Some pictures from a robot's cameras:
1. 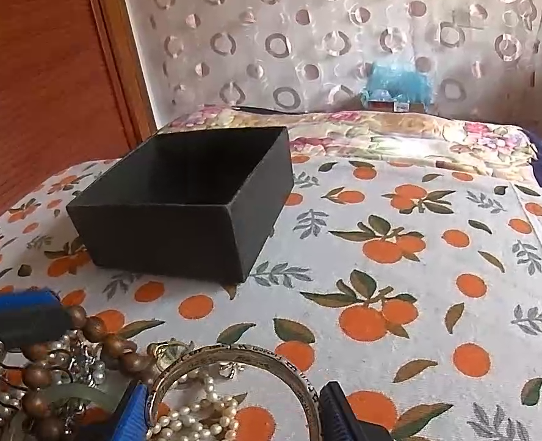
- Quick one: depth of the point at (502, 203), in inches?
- 11.0 inches
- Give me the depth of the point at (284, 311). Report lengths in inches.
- 8.1 inches
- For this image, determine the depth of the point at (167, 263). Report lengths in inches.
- 9.3 inches
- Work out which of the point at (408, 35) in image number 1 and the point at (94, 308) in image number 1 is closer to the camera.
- the point at (94, 308) in image number 1
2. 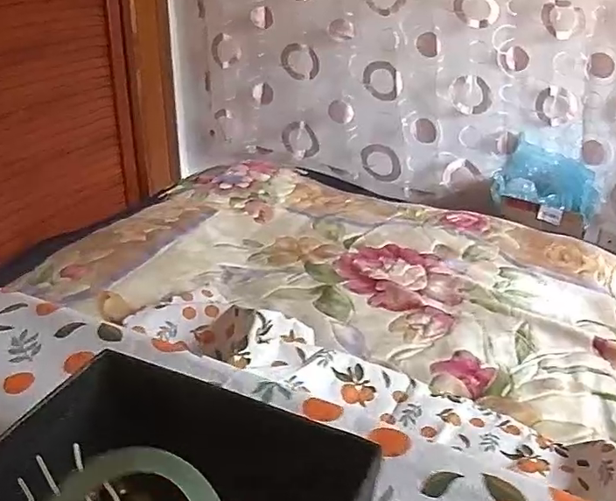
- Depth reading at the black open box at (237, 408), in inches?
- 7.5 inches
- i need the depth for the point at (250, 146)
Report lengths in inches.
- 87.5 inches
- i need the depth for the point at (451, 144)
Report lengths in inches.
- 75.4 inches
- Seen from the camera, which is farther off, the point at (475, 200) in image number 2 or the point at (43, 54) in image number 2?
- the point at (475, 200) in image number 2
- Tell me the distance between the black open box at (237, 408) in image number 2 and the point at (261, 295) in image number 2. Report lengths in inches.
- 29.3 inches
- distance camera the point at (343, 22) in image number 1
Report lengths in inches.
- 70.8 inches
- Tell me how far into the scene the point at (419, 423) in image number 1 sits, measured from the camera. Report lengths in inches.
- 5.4 inches
